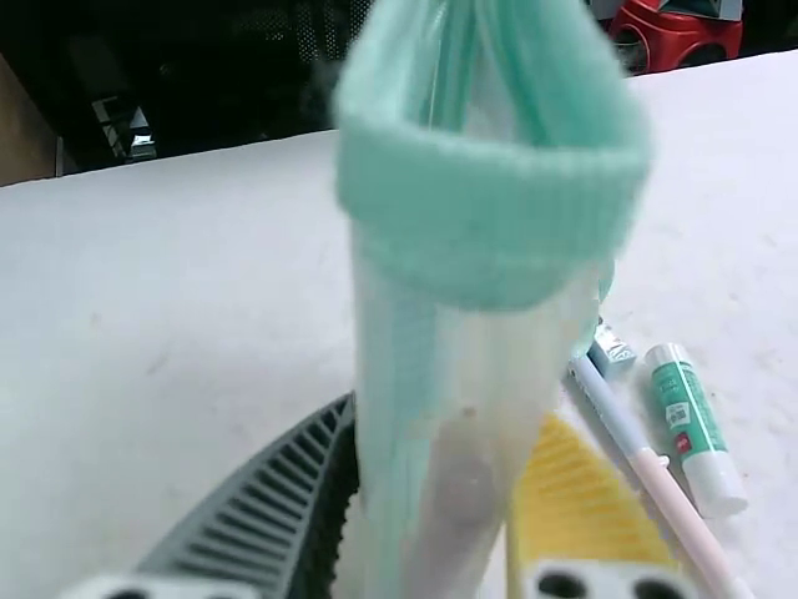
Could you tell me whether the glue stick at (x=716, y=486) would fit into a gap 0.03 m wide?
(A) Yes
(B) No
A
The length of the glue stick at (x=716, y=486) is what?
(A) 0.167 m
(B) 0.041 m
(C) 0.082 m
C
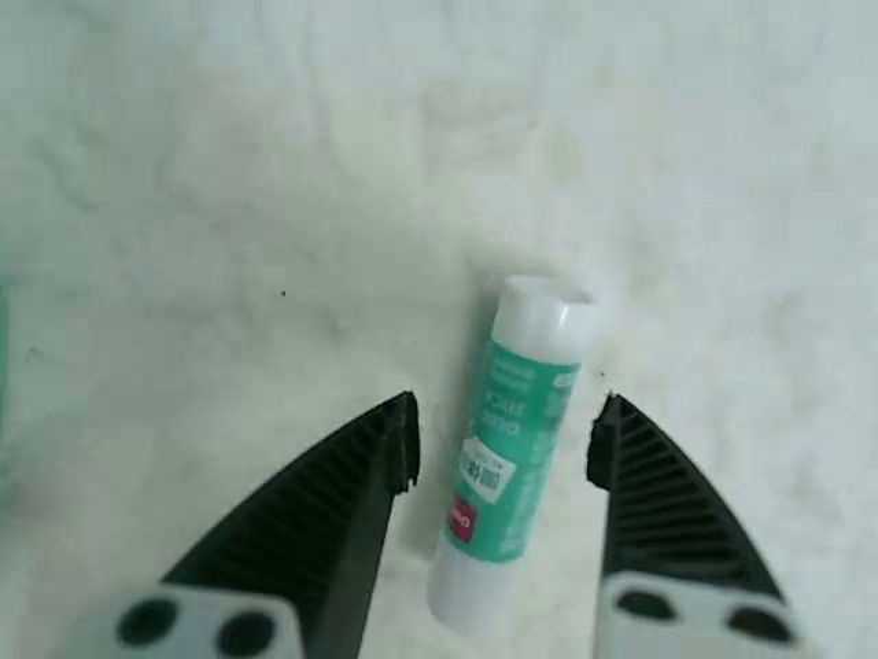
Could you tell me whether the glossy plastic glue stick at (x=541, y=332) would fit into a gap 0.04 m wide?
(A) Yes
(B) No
A
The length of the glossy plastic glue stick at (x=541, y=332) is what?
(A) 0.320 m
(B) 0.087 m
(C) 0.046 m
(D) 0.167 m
B
